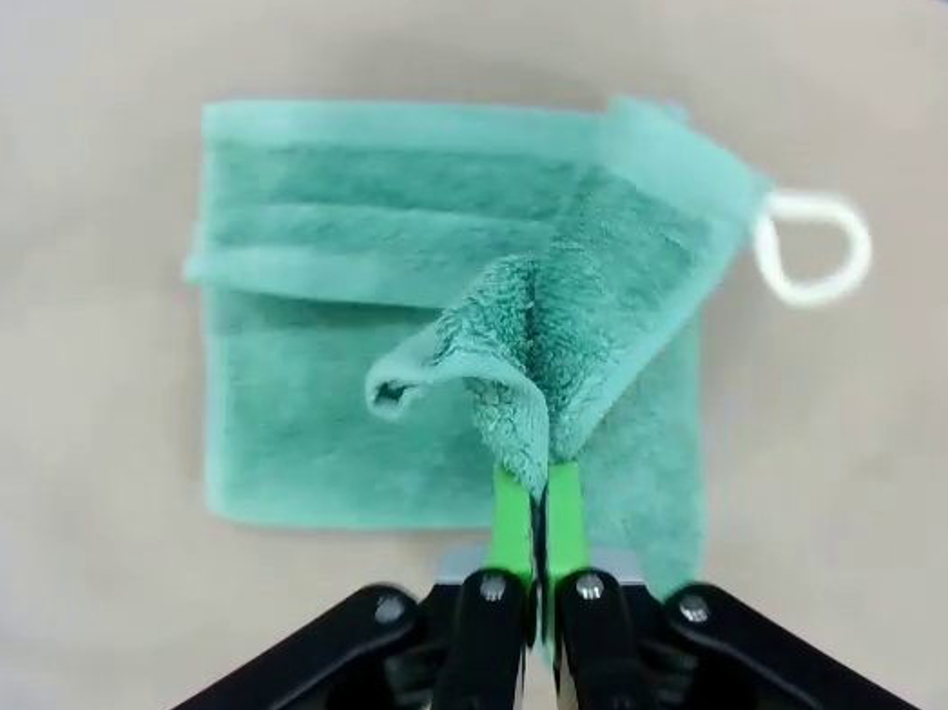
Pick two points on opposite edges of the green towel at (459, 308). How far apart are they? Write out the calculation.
Real span ≈ 16.9 cm
Opposite edges: (423, 525), (494, 109)
Span in the image = √((494 - 423)² + (525 - 109)²) = 422 px
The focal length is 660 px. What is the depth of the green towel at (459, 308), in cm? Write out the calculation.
Depth = focal length · real span / span in the image = 660 · 16.9 / 422 = 26.4 cm
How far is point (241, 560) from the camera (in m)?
0.251
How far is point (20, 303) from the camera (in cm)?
22.0
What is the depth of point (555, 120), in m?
0.259
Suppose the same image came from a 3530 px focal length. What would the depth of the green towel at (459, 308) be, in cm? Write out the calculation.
Depth = focal length · real span / span in the image = 3530 · 16.9 / 422 = 141.4 cm
